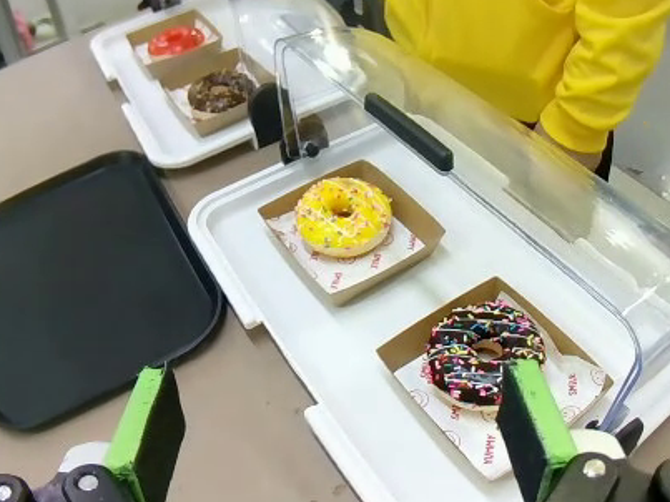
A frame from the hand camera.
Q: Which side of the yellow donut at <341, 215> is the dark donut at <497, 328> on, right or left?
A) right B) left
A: A
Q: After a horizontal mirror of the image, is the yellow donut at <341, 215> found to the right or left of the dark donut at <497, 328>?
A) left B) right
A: B
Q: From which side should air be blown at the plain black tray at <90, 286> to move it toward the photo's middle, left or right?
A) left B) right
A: A
